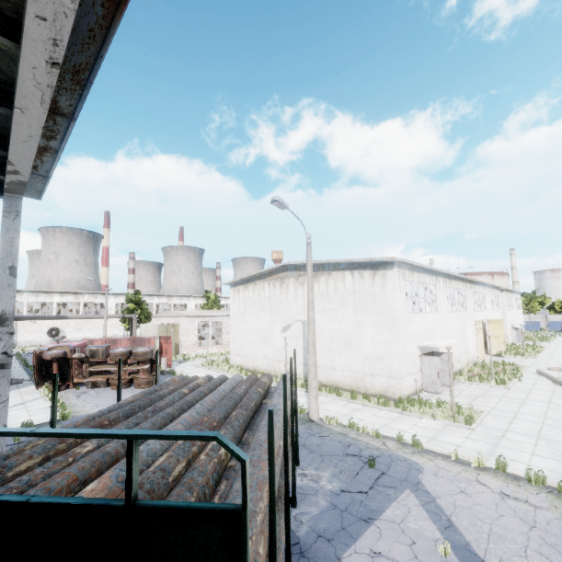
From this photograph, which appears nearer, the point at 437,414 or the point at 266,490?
the point at 266,490

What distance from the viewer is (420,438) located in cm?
1170

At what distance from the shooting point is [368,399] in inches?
653

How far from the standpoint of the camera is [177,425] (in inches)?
149

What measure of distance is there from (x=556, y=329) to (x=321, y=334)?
69.6 m

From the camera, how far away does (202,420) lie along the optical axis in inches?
152

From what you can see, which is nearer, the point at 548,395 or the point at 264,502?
the point at 264,502

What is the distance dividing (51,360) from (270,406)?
2292 cm

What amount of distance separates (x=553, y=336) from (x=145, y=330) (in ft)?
217

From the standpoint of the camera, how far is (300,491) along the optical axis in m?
8.32

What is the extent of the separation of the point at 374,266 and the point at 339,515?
13.4m

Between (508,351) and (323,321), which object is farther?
(508,351)

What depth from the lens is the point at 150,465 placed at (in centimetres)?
290

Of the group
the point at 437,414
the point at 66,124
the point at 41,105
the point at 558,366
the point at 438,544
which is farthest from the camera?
the point at 558,366

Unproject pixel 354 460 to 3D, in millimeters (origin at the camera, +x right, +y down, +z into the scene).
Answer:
(2533, 6167, 10041)

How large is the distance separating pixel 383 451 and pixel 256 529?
10482 millimetres

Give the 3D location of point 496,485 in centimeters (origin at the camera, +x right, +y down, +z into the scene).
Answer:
(622, 590, 844)

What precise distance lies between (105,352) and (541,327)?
290ft

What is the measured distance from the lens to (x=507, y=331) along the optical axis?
135 feet

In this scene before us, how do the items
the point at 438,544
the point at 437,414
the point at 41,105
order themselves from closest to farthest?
the point at 41,105
the point at 438,544
the point at 437,414

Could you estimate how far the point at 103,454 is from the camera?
292cm

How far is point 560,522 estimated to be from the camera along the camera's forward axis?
6.92 m

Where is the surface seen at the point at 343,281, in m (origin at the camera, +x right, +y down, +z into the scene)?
(4.16, 0.07, 19.52)
